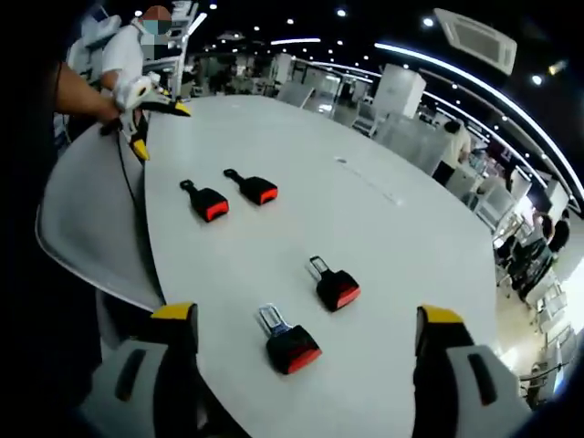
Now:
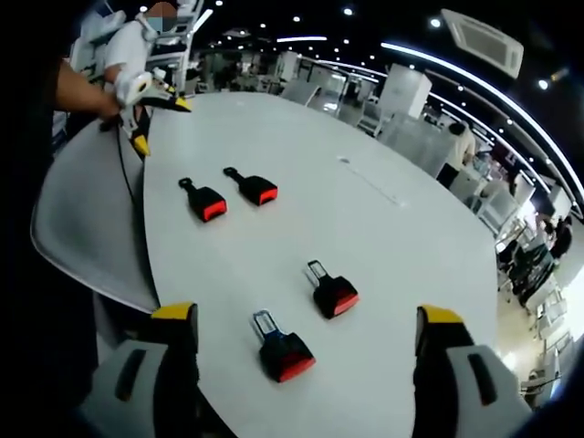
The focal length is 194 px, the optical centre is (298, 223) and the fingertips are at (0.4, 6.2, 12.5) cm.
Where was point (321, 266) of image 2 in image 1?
[323, 262]
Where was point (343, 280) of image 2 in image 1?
[344, 274]
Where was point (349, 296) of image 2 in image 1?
[351, 289]
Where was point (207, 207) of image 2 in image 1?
[210, 207]
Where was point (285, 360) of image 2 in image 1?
[292, 352]
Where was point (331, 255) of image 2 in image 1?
[332, 251]
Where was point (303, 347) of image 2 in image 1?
[309, 338]
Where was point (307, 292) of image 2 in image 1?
[310, 287]
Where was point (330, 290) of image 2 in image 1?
[332, 284]
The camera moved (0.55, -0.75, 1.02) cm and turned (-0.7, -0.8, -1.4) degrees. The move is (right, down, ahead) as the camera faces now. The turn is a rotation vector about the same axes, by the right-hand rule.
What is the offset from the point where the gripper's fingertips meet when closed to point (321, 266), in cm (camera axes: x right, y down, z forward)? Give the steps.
In image 1: (323, 262)
Lens distortion: small
Corrected for the turn = (323, 262) rotated by (0.7, 0.8, 1.4) degrees = (325, 260)
Shift in y = 260 − 266 = -6 px, too small to triangulate
Estimated depth ≈ 28.1 cm
Right of the camera ≈ 3.5 cm
Down from the camera ≈ 6.4 cm
Offset = (right, down, depth) − fingertips = (3.5, 6.4, 28.1) − (0.4, 6.2, 12.5) = (3.1, 0.2, 15.6) cm
If I closed now, would that point be between the fingertips? no
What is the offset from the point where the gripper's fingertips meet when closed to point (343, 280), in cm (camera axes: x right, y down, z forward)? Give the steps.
In image 1: (344, 274)
Lens distortion: small
Corrected for the turn = (344, 274) rotated by (0.7, 0.8, 1.4) degrees = (345, 273)
Shift in y = 273 − 280 = -7 px, too small to triangulate
Estimated depth ≈ 25.0 cm
Right of the camera ≈ 6.1 cm
Down from the camera ≈ 7.7 cm
Offset = (right, down, depth) − fingertips = (6.1, 7.7, 25.0) − (0.4, 6.2, 12.5) = (5.7, 1.5, 12.5) cm
If I closed now, would that point be between the fingertips? no
